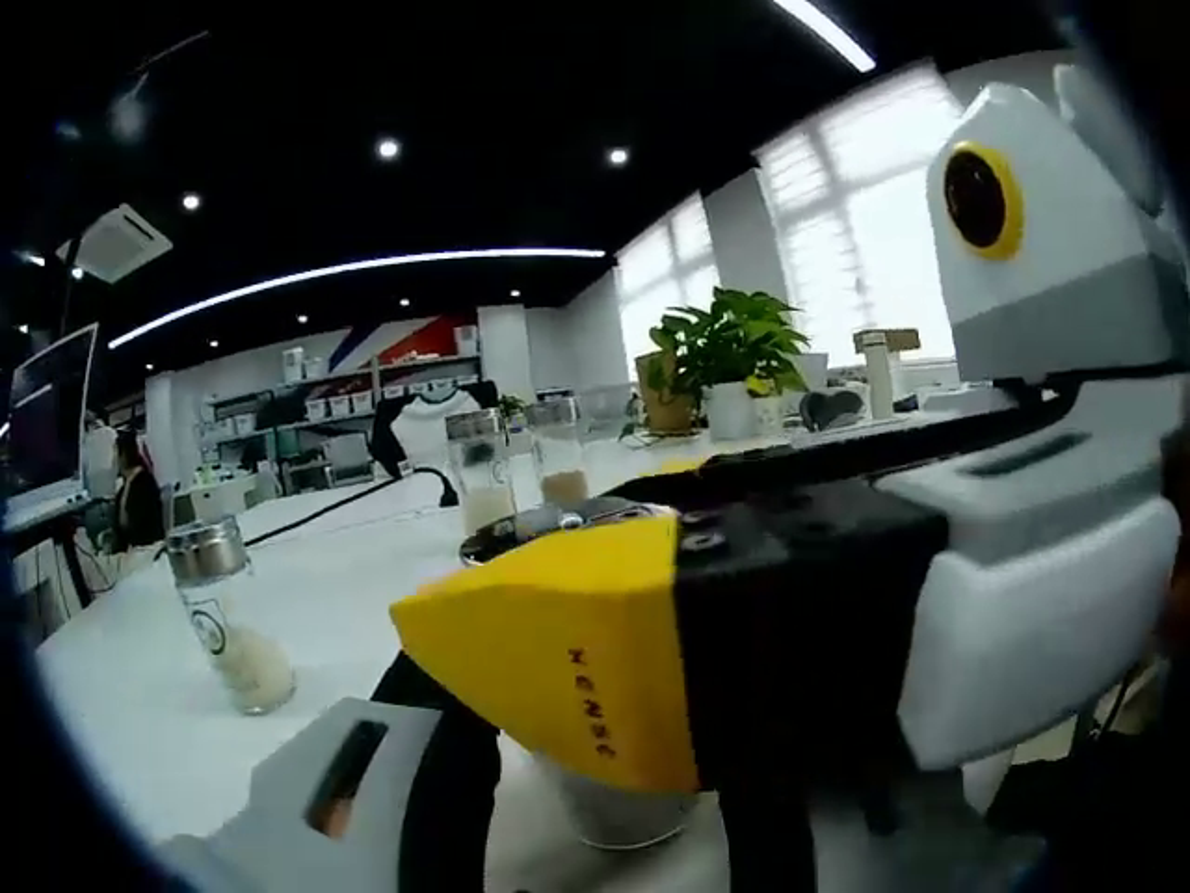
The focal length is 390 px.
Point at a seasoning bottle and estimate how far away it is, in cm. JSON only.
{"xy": [476, 441], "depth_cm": 33.1}
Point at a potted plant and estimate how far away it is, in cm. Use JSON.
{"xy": [733, 343], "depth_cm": 83.6}
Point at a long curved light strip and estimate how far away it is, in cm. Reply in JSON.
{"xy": [476, 252], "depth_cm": 337.3}
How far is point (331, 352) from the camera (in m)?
4.328
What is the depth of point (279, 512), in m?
0.592
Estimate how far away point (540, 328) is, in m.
5.366
